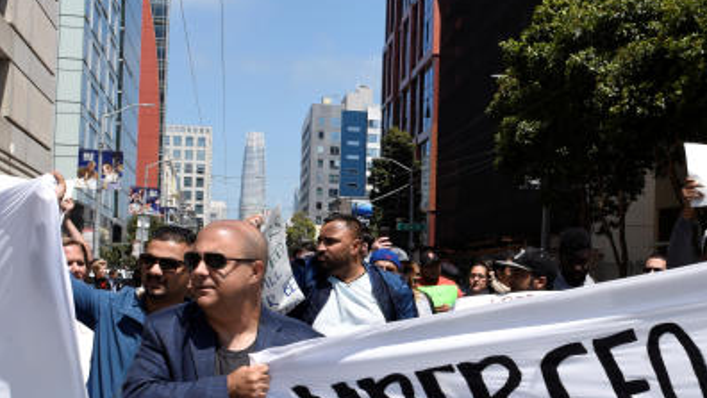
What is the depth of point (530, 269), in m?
6.859
